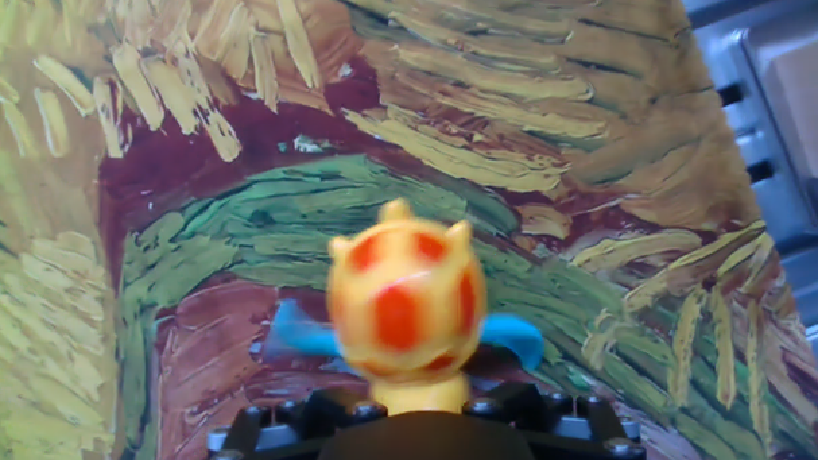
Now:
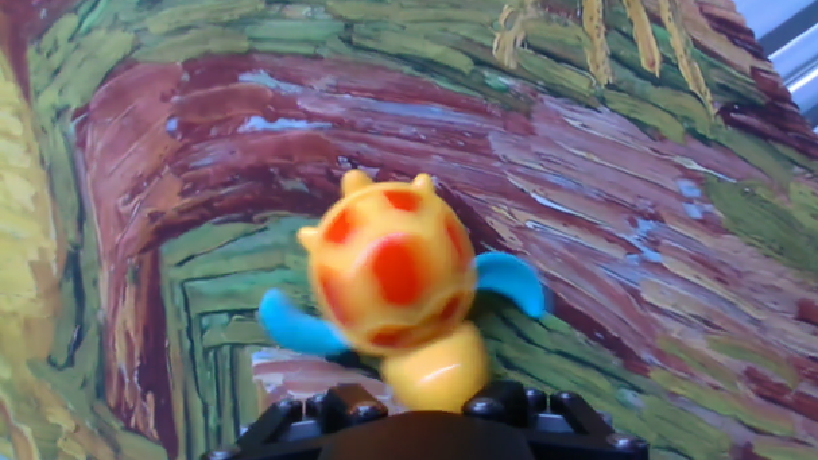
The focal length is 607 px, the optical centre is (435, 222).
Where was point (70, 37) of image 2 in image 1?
[172, 236]
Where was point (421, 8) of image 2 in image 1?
[526, 291]
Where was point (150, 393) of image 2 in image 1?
out of view
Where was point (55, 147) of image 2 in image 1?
[133, 342]
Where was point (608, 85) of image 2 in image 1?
[687, 410]
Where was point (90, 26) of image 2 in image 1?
[195, 230]
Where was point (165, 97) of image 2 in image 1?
[255, 319]
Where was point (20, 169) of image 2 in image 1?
[93, 355]
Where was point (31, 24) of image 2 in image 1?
[135, 214]
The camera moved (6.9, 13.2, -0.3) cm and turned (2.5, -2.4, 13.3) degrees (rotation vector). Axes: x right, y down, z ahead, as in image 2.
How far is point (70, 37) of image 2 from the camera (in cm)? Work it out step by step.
Same point in image 1: (172, 236)
Lens distortion: small
With the camera's turn undone = (172, 236) rotated by (-2.5, 2.4, -13.3) degrees = (214, 318)
Shift in y = 318 - 37 = 281 px
Pixels from centre = 318 - 222 = 96 px
Depth = (focal length × move down - pixels from centre × move ahead) / shift = (607 × 13.2 - 96 × (-0.3)) / 281 = (8012.4 - (-28.8)) / 281 = 8041.2 / 281 = 28.6 cm
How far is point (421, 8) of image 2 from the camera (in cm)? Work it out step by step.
Same point in image 1: (526, 291)
Lens distortion: small
With the camera's turn undone = (526, 291) rotated by (-2.5, 2.4, -13.3) degrees = (569, 292)
Shift in y = 292 - 8 = 284 px
Pixels from centre = 292 - 222 = 70 px
Depth = (focal length × move down - pixels from centre × move ahead) / shift = (607 × 13.2 - 70 × (-0.3)) / 284 = (8012.4 - (-21)) / 284 = 8033.4 / 284 = 28.3 cm
